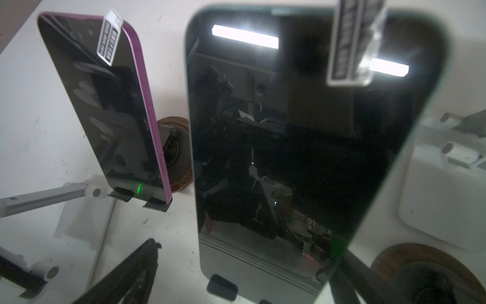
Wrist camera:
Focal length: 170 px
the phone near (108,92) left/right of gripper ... left
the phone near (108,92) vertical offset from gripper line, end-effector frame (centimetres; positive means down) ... -7
